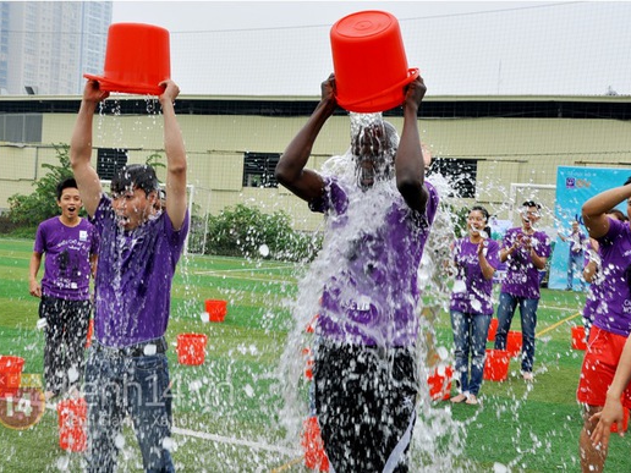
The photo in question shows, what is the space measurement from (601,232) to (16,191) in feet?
125

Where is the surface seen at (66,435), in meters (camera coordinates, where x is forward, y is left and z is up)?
(5.01, 1.87, -1.50)

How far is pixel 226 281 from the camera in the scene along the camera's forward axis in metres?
18.7

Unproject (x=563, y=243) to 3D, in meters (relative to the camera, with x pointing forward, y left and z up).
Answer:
(19.64, -7.29, -0.22)

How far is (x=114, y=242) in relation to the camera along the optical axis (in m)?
3.63

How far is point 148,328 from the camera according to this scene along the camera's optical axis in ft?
11.6

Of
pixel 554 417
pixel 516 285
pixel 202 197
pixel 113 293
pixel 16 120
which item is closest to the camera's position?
pixel 113 293

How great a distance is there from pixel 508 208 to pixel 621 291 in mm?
18343

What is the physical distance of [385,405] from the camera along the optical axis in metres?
2.92

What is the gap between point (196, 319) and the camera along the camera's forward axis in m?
12.1

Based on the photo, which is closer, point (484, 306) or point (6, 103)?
point (484, 306)

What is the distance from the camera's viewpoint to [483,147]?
1087 inches

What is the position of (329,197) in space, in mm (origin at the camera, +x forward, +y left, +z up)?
(3207, -68, 188)

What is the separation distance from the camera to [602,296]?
5.04m

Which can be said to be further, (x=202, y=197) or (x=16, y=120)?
(x=16, y=120)

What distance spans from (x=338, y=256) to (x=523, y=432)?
4071 millimetres

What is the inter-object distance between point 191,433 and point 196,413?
0.61m

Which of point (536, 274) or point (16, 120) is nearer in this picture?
point (536, 274)

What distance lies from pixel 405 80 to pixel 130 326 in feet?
6.19

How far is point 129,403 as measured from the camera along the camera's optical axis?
348 centimetres

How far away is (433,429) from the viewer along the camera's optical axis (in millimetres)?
6279

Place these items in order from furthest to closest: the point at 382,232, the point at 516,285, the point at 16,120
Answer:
the point at 16,120 → the point at 516,285 → the point at 382,232

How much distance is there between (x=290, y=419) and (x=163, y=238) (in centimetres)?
250
